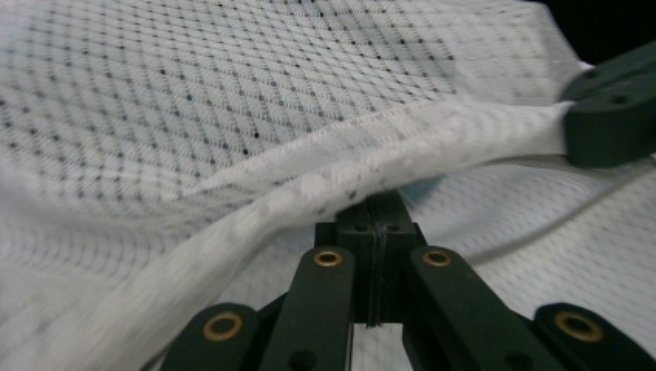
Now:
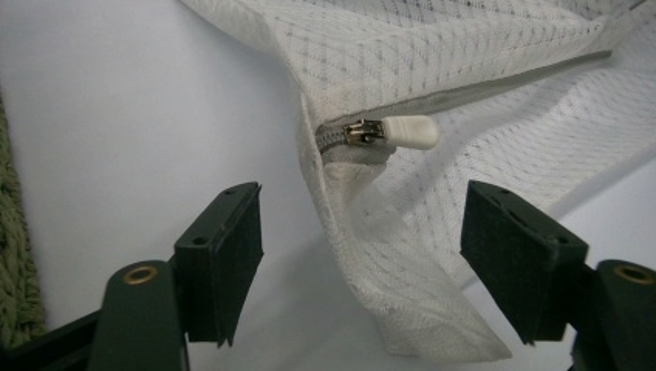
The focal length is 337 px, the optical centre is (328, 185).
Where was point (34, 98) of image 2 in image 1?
out of view
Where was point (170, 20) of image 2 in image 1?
out of view
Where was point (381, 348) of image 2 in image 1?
out of view
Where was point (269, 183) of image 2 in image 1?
out of view
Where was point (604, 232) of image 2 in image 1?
out of view
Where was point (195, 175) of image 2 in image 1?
out of view
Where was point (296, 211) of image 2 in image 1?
out of view
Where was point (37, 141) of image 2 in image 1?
out of view
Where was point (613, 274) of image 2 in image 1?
on the gripper
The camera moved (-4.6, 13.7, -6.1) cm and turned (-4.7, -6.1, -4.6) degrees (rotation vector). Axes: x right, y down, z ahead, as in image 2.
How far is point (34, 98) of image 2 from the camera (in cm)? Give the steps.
Match in image 1: out of view, so can't triangulate
Depth by eye ≈ 17.3 cm
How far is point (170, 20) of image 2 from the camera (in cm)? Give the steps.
Match in image 1: out of view, so can't triangulate
Depth by eye ≈ 21.4 cm
